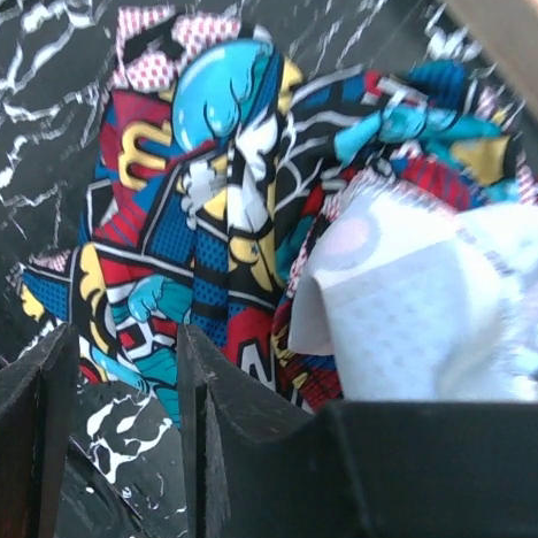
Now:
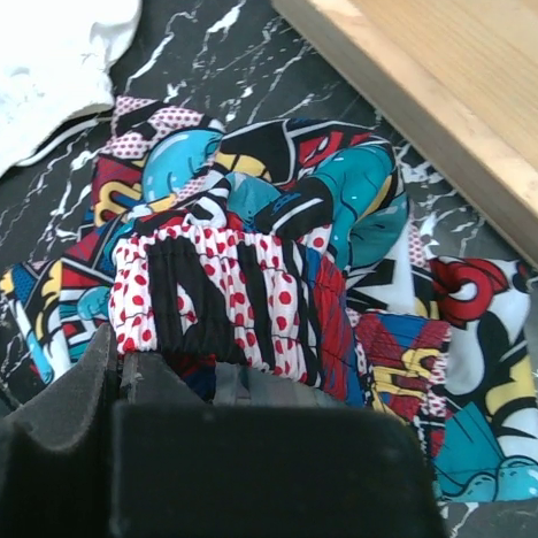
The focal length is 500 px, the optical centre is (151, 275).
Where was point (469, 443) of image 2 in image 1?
hidden
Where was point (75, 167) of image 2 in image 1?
[28, 29]
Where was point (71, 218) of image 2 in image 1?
[24, 93]
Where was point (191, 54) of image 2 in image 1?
out of view
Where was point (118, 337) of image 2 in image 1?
moved
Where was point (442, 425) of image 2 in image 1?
hidden
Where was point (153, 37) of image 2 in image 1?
out of view
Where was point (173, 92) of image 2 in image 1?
out of view
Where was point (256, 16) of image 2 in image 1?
out of view
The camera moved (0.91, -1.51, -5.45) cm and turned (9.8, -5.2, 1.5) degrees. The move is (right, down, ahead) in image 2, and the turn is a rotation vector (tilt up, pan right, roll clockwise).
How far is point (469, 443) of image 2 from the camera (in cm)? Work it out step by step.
Same point in image 1: hidden, so can't triangulate
Depth by eye ≈ 27.6 cm
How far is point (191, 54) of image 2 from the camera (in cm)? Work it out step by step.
Same point in image 1: out of view, so can't triangulate
Depth by eye ≈ 40.2 cm
